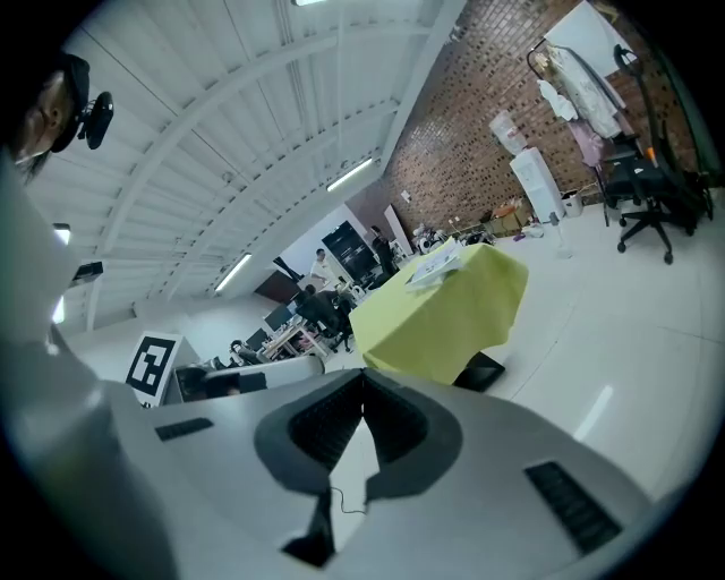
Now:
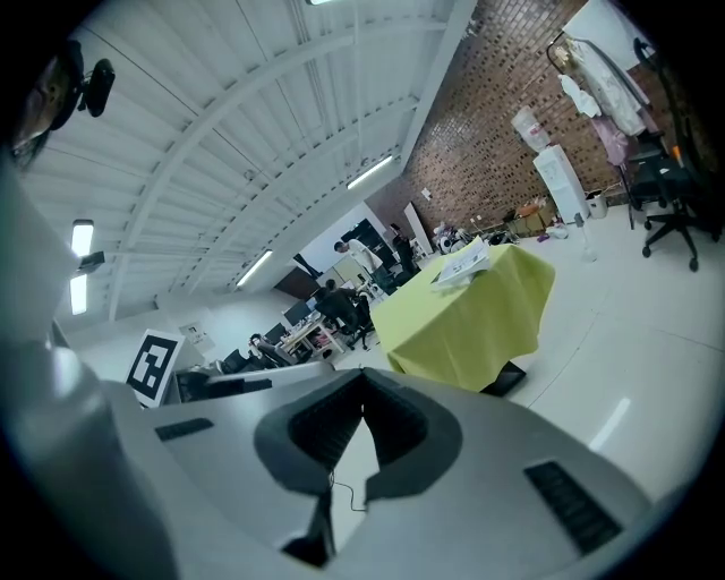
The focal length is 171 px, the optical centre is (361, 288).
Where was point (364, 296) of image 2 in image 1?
[345, 298]
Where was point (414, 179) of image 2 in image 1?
[393, 182]
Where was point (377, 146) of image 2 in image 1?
[357, 149]
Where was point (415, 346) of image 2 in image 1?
[389, 345]
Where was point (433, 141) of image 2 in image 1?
[412, 144]
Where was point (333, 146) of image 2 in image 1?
[313, 148]
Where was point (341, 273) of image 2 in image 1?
[322, 276]
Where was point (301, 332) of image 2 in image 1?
[283, 337]
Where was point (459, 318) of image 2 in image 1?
[432, 317]
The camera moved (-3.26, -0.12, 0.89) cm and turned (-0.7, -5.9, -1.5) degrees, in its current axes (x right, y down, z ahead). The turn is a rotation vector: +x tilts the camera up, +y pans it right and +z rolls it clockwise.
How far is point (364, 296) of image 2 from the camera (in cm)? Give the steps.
Match in image 1: (345, 298)
Lens distortion: small
With the camera's turn undone = (345, 298) rotated by (0.7, 5.9, 1.5) degrees = (362, 296)
Disparity in x = 362 - 364 = -2 px, too small to triangulate
Estimated depth: about 298.0 cm
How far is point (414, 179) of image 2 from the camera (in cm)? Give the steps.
Match in image 1: (393, 182)
Lens distortion: too large to triangulate
Estimated depth: about 413.5 cm
